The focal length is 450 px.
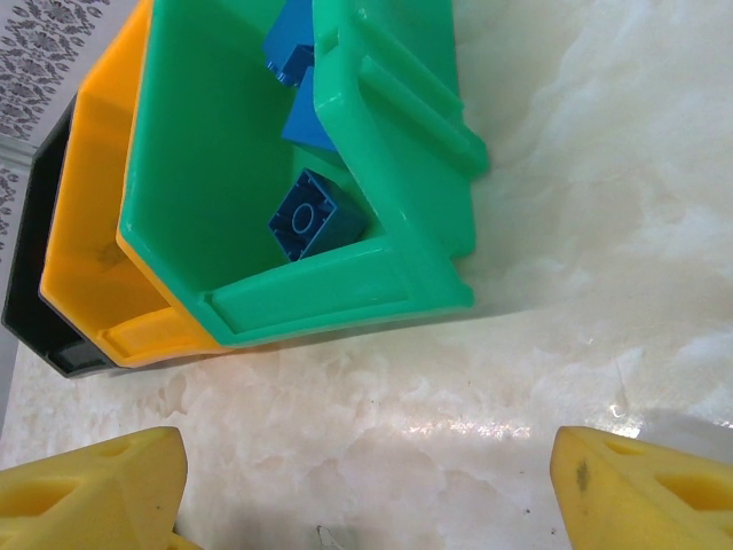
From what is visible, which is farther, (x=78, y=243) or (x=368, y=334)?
(x=78, y=243)

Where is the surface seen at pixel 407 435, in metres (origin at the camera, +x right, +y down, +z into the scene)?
(0.015, 0.057, 0.164)

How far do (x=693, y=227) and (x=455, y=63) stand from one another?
0.109 meters

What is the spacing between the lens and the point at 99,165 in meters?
0.282

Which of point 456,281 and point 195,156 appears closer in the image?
point 456,281

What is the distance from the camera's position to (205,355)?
274 millimetres

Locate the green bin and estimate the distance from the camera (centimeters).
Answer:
(388, 275), 13.3 centimeters

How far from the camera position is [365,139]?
105mm

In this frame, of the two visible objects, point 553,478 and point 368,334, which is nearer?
point 553,478

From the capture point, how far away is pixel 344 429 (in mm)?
186

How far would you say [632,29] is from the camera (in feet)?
0.446

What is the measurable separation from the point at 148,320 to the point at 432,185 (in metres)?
0.167

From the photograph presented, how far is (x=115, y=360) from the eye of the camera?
0.271 m

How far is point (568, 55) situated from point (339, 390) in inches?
5.95

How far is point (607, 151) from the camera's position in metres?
0.134

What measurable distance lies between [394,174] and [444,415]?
0.287ft

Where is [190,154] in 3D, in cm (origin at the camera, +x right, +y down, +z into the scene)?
(-7.6, -5.4, 19.4)

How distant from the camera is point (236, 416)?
9.44 inches
